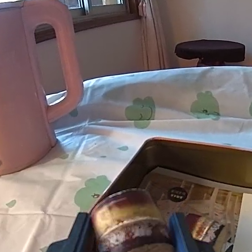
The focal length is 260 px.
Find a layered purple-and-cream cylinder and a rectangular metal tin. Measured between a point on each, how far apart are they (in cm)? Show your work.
Layered purple-and-cream cylinder: pixel (131, 237), depth ≈ 9.4 cm
Rectangular metal tin: pixel (133, 169), depth ≈ 22.6 cm
Difference across the image ≈ 1.8 cm
Depth difference = 22.6 − 9.4 = 13.2 cm
Total distance = √(difference across the image² + depth difference²) = √(1.8² + 13.2²) = 13.3 cm
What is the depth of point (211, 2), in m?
2.04
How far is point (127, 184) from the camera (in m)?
0.22
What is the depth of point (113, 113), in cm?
37.6
